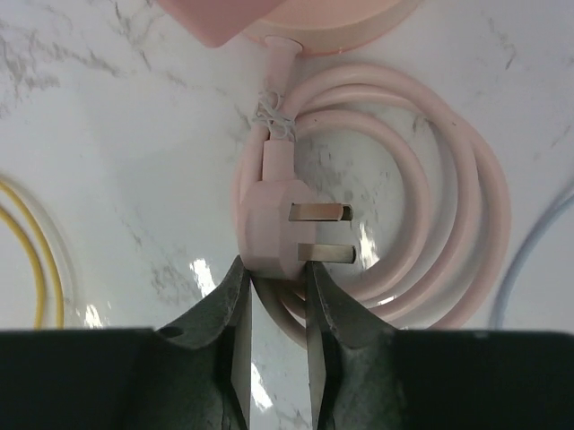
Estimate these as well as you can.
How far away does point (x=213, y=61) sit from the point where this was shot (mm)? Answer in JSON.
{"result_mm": 145}
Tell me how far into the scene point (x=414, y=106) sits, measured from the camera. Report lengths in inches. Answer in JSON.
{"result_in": 5.3}
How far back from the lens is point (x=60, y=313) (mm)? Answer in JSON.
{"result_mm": 166}
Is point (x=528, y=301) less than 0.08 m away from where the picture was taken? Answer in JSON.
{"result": false}
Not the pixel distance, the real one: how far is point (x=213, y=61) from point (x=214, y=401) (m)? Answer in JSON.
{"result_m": 0.129}
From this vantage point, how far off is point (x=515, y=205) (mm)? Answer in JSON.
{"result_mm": 143}
